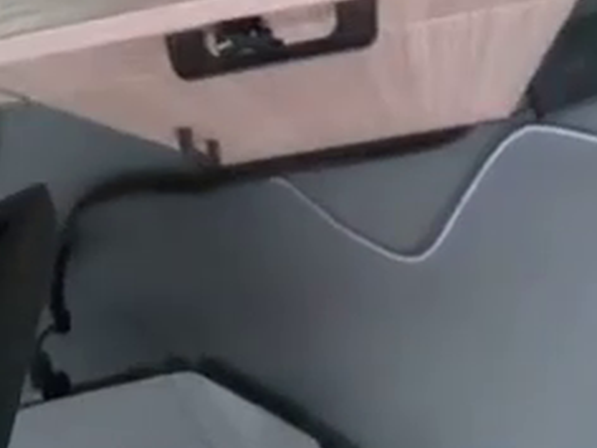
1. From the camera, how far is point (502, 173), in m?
0.98
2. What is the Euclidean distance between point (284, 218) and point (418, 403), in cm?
27
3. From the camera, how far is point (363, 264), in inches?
39
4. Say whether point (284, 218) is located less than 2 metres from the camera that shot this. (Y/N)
Y
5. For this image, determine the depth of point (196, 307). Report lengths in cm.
102
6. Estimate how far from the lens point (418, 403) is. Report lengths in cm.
98
